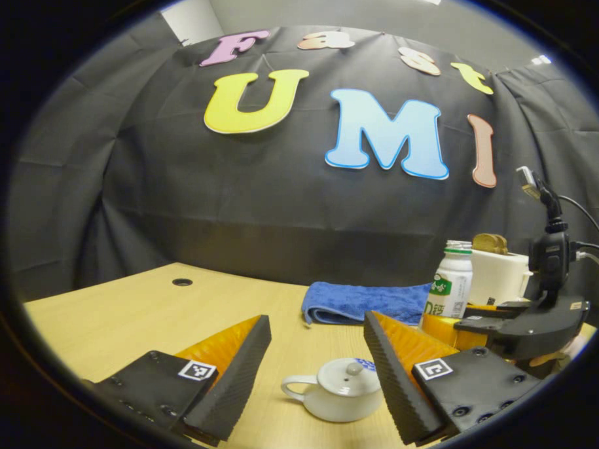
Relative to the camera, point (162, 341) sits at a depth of 22.2 centimeters.
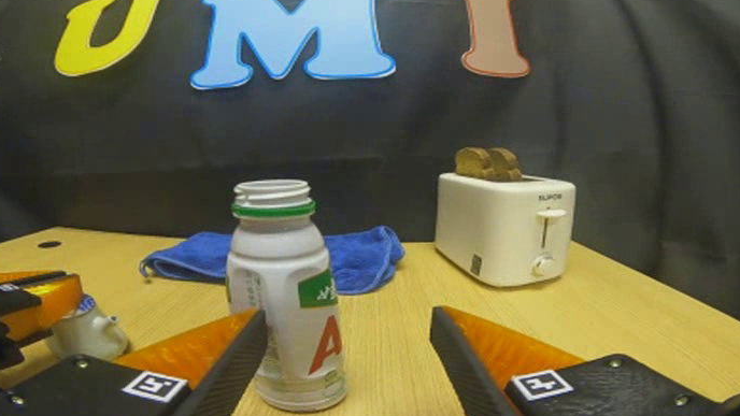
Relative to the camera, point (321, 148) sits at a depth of 61.4 centimeters.
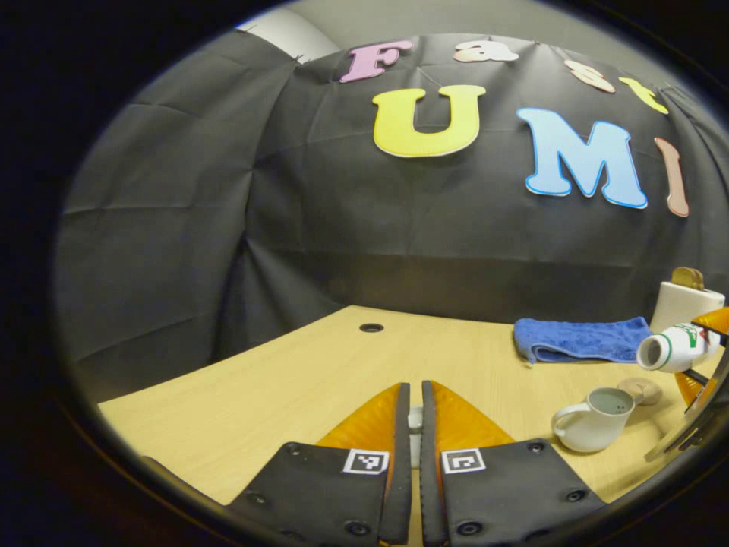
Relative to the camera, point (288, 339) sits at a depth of 48.3 centimeters.
